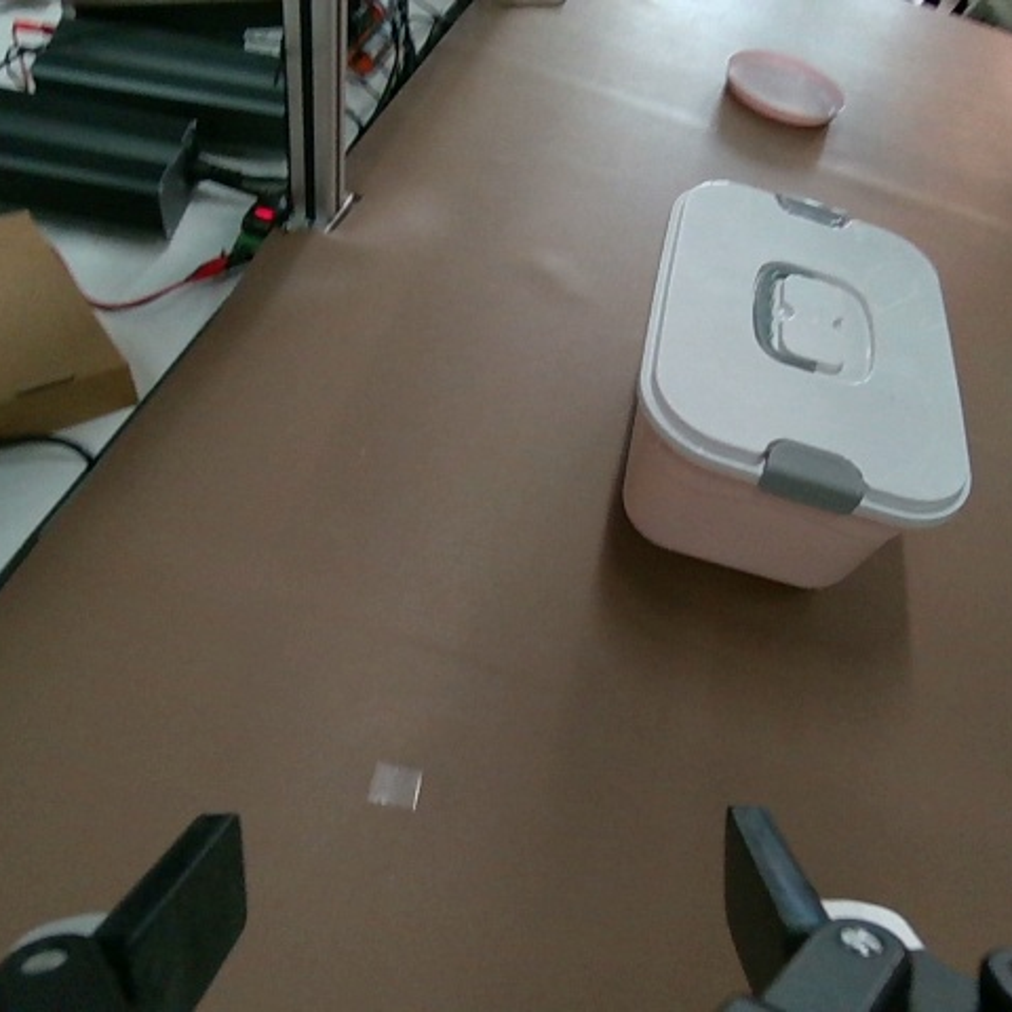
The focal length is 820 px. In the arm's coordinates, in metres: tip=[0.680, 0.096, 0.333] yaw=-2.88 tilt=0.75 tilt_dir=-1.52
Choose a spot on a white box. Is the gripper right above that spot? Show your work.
White box: pixel (798, 431)
Spot straight below the gripper: (409, 1009)
Error right in the image ≈ 0.221 m
Error up in the image ≈ 0.310 m
Image right, in the arm's axes = (cos(yaw), sin(yaw)) = (cos(-2.88), sin(-2.88)) = (-0.966, -0.259)
Image up, in the arm's axes = (-sin(yaw), cos(yaw)) = (0.259, -0.966)
Move = error right * image right + error up * image up = 0.221 * (-0.966, -0.259) + 0.310 * (0.259, -0.966) = (-0.133, -0.357) m
Target = tip + move = (0.680, 0.096) + (-0.133, -0.357) = (0.547, -0.261) m
Distance to move = sqrt((-0.133)^2 + (-0.357)^2) = 0.381 m
Lined up (within 0.02 m)? 0.381 >= 0.02, so no
